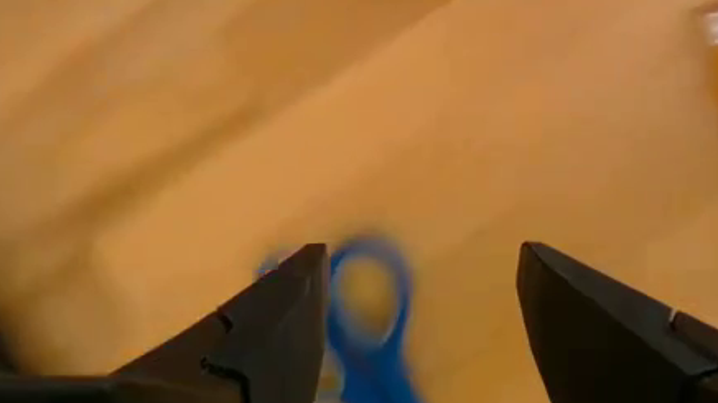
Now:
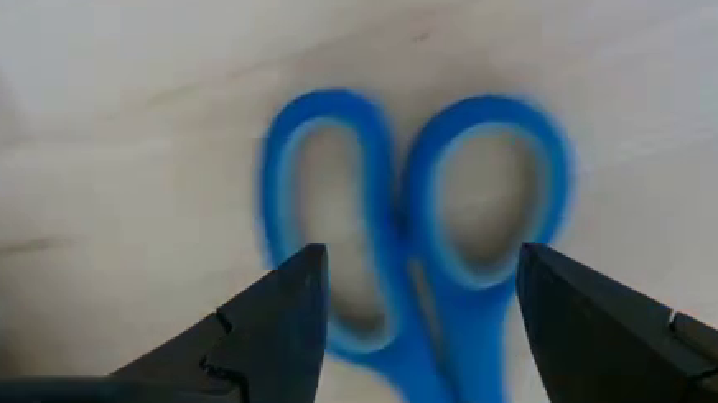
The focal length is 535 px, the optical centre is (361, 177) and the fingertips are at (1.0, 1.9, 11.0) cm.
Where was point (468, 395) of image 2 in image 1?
out of view
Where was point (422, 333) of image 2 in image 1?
[364, 377]
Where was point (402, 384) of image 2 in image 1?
out of view
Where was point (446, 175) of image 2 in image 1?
[351, 279]
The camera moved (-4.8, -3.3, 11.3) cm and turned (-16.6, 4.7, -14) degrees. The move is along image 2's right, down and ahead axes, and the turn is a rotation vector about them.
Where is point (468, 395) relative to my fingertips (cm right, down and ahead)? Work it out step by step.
In image 1: out of view, so can't triangulate
Depth by eye ≈ 13.7 cm
Right of the camera = (x − centre x) × depth ÷ focal length = (468 − 361) × 13.7 ÷ 535 = 2.7 cm
Down from the camera = (y − centre y) × depth ÷ focal length = (395 − 177) × 13.7 ÷ 535 = 5.6 cm
From the fingertips = (right, down, depth) − fingertips = (2.7, 5.6, 13.7) − (1.0, 1.9, 11.0) = (1.7, 3.7, 2.7) cm
Would the fingertips close on that exact spot? no
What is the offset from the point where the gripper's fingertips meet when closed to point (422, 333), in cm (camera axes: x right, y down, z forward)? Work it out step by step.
In image 1: (364, 377)
Lens distortion: small
Without the rotation = (364, 377) rotated by (16.6, -4.7, 14) degrees = (294, 205)
Shift in x = 294 − 422 = -128 px
Pixels from centre = 294 − 361 = -67 px
Depth = (focal length × move right − pixels from centre × move ahead) ÷ shift = (535 × (-4.8) − (-67) × 11.3) ÷ (-128) = (-2568 − (-757.1)) ÷ (-128) = -1810.9 ÷ (-128) = 14.1 cm
Right of the camera = (x − centre x) × depth ÷ focal length = (422 − 361) × 14.1 ÷ 535 = 1.6 cm
Down from the camera = (y − centre y) × depth ÷ focal length = (333 − 177) × 14.1 ÷ 535 = 4.1 cm
From the fingertips = (right, down, depth) − fingertips = (1.6, 4.1, 14.1) − (1.0, 1.9, 11.0) = (0.6, 2.2, 3.1) cm
Would the fingertips close on that exact spot? no
